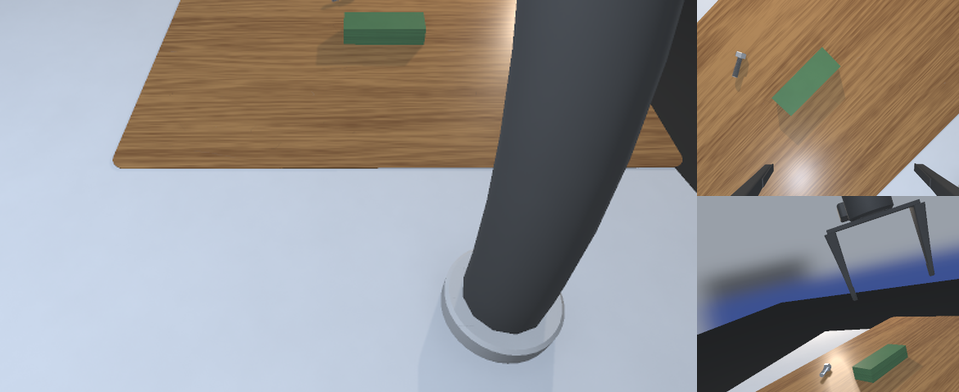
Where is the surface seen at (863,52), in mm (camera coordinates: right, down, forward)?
(56, -72, 250)

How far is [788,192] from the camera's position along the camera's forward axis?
26.5cm

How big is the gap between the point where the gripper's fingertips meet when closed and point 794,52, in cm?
18.3

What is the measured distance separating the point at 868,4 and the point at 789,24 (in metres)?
0.124

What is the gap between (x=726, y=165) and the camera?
25.1cm

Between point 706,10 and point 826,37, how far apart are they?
17.5 centimetres

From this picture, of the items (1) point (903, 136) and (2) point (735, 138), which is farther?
(1) point (903, 136)

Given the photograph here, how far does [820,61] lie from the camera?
0.224 meters

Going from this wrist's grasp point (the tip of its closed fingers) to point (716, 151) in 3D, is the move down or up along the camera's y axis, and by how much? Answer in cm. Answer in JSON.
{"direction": "down", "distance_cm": 3.1}

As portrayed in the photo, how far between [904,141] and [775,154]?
0.217 metres

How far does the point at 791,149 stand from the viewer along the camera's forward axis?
257mm

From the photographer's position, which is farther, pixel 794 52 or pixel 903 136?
pixel 903 136

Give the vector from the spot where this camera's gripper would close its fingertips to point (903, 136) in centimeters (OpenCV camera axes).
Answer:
(11.7, 1.4, 15.1)

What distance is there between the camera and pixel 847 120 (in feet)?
0.852

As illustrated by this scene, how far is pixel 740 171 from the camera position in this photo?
0.254 metres

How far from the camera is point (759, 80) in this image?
241 mm

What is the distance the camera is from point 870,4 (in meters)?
0.243

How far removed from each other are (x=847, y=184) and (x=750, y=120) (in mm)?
194

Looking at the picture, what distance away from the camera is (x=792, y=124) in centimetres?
25.3

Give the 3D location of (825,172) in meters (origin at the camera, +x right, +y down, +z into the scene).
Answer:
(-0.004, 0.125, 0.266)

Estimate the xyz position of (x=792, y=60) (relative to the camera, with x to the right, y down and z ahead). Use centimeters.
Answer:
(-5.5, -5.8, 24.2)

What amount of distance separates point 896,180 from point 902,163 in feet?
0.115

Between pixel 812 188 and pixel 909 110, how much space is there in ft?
0.688

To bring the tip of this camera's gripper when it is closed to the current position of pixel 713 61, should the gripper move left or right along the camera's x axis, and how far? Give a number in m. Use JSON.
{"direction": "left", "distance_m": 0.180}
